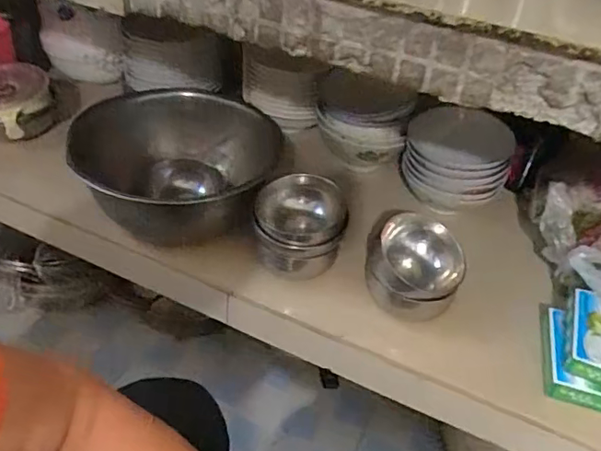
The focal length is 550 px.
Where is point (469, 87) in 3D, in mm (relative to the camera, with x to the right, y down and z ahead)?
(137, -111, 444)

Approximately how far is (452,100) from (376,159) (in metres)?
0.42

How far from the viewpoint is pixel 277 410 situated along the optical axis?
1017mm

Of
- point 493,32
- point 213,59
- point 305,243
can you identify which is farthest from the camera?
point 213,59

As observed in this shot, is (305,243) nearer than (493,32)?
No

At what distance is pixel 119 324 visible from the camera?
1.03 meters

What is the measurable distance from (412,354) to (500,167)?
0.30 meters

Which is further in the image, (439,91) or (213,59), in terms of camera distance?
(213,59)

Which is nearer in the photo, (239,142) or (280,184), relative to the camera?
(280,184)

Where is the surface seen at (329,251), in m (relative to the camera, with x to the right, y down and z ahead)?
(0.036, 0.032, 0.670)

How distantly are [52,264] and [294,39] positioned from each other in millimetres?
723

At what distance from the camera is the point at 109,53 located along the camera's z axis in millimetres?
1001

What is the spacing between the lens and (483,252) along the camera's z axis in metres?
0.86

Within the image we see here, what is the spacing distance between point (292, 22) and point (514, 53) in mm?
189

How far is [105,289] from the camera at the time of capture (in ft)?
3.32

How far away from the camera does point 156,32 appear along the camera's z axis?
91.5 centimetres

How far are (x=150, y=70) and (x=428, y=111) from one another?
19.88 inches

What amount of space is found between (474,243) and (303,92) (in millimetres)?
366

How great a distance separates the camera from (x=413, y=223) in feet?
2.22

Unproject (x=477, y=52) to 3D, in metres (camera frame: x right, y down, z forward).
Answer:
(0.137, -0.134, 0.425)

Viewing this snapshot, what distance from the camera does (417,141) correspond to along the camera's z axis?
85.0cm

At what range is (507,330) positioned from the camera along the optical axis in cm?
87.3

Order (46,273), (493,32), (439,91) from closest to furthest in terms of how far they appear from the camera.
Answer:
(493,32)
(439,91)
(46,273)
